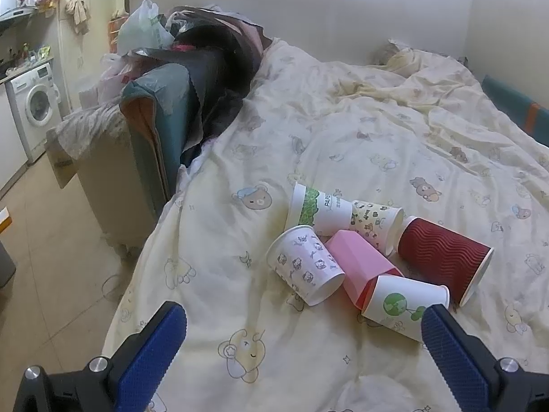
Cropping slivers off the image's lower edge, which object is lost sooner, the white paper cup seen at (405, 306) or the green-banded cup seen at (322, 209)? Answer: the white paper cup
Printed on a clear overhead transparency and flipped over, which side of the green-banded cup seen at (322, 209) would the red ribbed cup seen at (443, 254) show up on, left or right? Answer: left
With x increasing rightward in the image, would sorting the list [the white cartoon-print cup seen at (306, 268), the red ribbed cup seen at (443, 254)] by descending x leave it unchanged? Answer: no
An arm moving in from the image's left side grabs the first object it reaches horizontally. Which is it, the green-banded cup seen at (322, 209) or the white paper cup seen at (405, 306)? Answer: the green-banded cup
